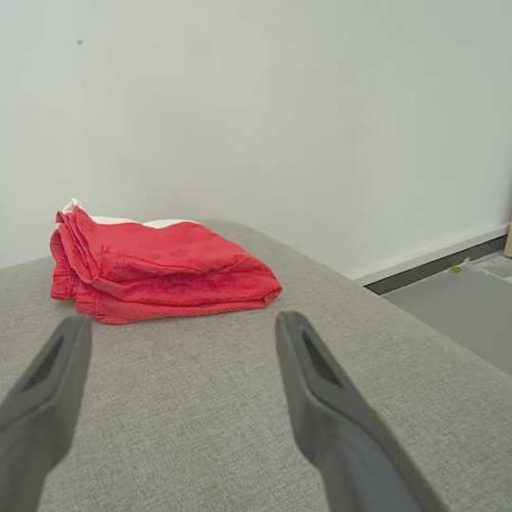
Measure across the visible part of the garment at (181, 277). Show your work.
True size: about 19.4 cm
Endpoints: (53, 255), (277, 295)
Size in the image = sqrt((277 - 53)^2 + (295 - 255)^2) = 228 px
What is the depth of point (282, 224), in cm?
80.0
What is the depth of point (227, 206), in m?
0.743
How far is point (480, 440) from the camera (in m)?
0.248
